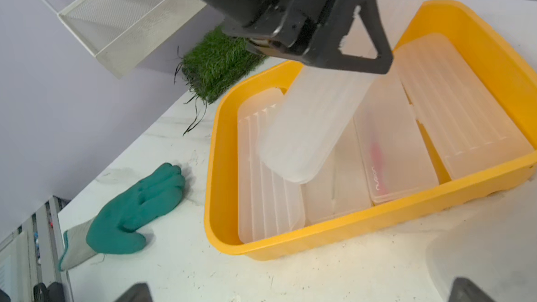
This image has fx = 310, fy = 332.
In terms of horizontal position, does the yellow tray at (522, 92) sit left of the gripper? Yes or no?
no
Picture-wise, does getting the teal glove at (153, 195) to the yellow tray at (522, 92) require moving it down or up?
up
If a person carried the teal glove at (153, 195) to the yellow tray at (522, 92), would they be moving it farther from the camera or closer to the camera?
closer
Hey, can you tell whether the gripper is left or right of the teal glove at (153, 195) in this picture?
right
